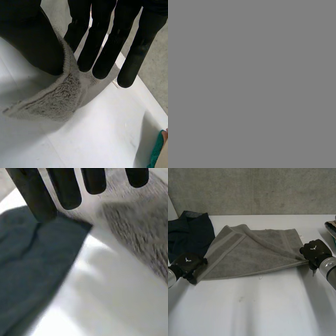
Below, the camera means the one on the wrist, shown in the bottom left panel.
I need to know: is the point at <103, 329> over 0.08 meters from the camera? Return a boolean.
True
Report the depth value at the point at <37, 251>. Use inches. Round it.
10 inches.
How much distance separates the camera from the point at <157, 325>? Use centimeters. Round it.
Approximately 12 centimeters.
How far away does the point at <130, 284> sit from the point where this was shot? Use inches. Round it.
The camera is 6 inches from the point at <130, 284>.
